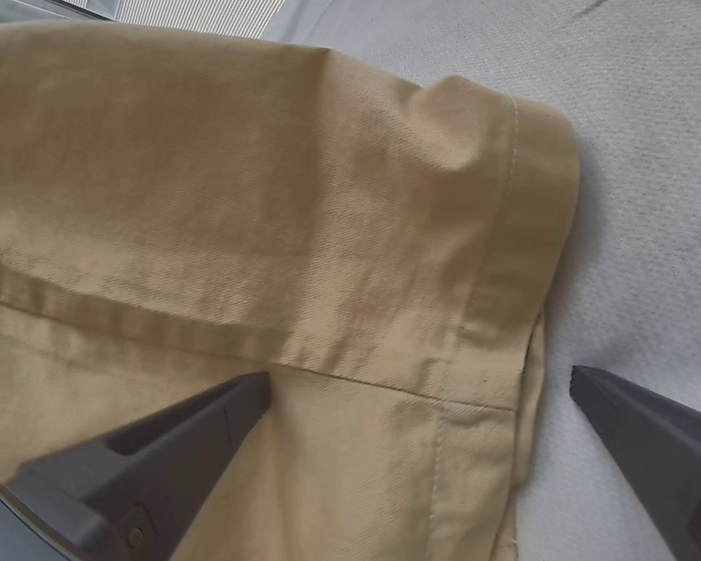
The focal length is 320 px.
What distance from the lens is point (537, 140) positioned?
6.5cm

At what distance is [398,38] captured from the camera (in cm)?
15.9

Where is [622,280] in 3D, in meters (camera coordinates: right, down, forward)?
(0.066, 0.003, 0.063)

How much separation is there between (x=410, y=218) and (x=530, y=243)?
3.3 centimetres

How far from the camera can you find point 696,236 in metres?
0.047

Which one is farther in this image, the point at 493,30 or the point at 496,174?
the point at 493,30

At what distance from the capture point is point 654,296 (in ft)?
0.184

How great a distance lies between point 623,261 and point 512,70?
8.0cm

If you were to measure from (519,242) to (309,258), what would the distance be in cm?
6.1

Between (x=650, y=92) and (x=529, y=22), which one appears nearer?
(x=650, y=92)

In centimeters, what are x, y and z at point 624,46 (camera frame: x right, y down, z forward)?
(7.9, -6.6, 5.6)

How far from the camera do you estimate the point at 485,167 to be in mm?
68

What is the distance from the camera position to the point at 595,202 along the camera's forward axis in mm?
69

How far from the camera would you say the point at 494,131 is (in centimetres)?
6.6

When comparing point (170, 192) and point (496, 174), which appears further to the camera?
point (170, 192)

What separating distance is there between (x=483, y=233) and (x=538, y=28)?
0.086m

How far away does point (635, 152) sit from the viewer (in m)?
0.058

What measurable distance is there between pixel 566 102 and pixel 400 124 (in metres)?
0.055

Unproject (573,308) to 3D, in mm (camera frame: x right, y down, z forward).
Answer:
(59, 10, 74)

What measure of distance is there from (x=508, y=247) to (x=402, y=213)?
3.0 cm

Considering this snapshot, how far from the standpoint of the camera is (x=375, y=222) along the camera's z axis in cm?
9.2
